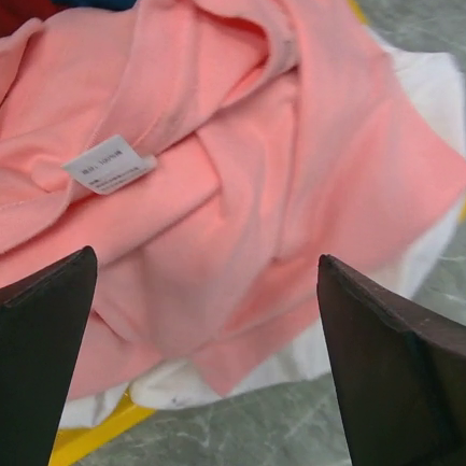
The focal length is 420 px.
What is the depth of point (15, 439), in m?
0.095
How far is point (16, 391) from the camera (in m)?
0.095
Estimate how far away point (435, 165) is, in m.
0.230
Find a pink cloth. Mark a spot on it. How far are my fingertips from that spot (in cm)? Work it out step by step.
Where the fingertips would meet: at (205, 262), depth ~ 14.9 cm
Pink cloth: at (241, 74), depth ~ 17.9 cm
Forward = object depth - fingertip depth = 17.9 - 14.9 = 3.0 cm
Right of the fingertips ~ 1.4 cm
Down from the fingertips ~ -7.6 cm
Distance = sqrt(forward**2 + right**2 + down**2) = sqrt(3.0**2 + 1.4**2 + (-7.6)**2) = 8.3 cm
